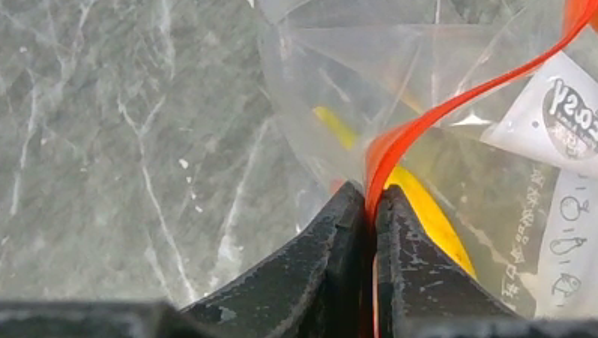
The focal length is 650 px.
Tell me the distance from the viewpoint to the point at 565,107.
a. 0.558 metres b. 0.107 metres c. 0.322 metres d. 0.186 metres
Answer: d. 0.186 metres
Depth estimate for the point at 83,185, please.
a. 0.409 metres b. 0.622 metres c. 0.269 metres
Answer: a. 0.409 metres
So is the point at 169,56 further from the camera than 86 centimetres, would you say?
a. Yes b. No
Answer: b. No
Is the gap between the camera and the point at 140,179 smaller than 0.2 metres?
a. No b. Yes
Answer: a. No
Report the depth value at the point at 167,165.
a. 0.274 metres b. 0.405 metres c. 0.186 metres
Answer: b. 0.405 metres
